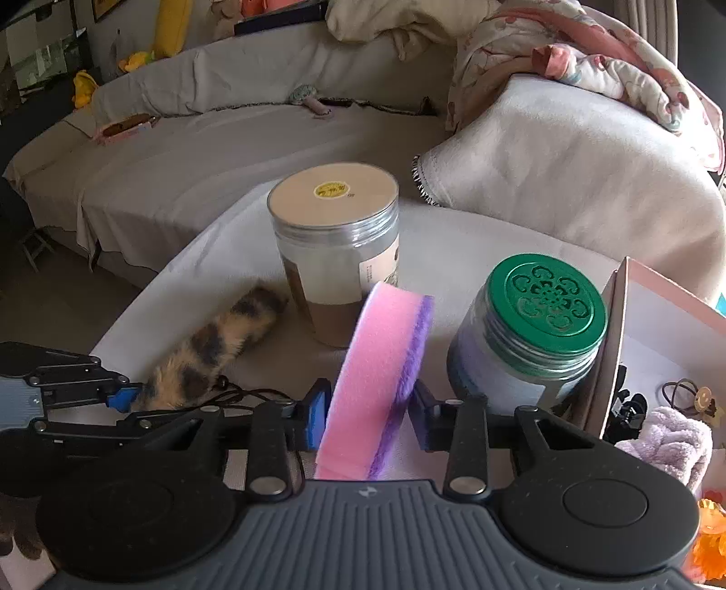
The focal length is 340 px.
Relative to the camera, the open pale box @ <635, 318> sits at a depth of 0.206 m.
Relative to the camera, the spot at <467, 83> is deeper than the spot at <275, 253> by 0.180 m.
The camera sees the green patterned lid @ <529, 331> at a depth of 0.136 m.
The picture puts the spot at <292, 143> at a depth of 0.643 m.
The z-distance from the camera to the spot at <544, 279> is 0.154 m.
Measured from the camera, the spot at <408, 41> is 0.656 m away.
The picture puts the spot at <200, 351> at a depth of 0.188 m.
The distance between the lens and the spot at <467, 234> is 0.301 m.
